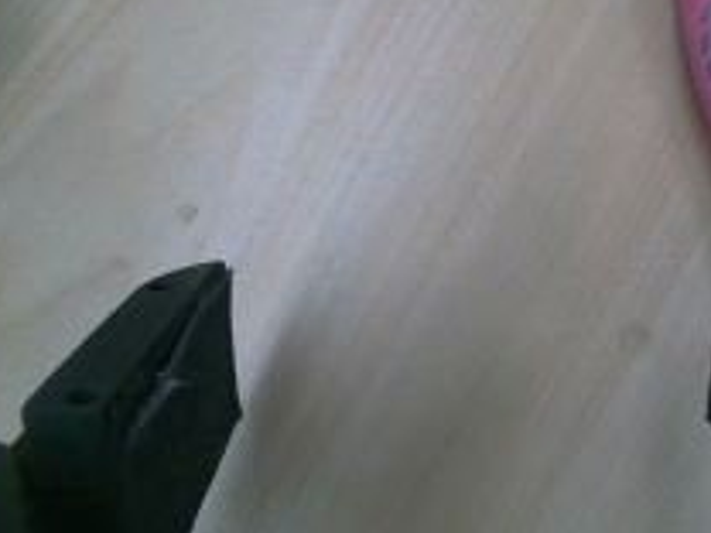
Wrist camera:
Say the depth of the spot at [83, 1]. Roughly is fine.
roughly 6 in
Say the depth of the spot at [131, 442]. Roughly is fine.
roughly 3 in
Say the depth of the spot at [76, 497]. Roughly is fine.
roughly 3 in
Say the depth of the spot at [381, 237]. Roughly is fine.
roughly 5 in
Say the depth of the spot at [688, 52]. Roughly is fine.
roughly 5 in
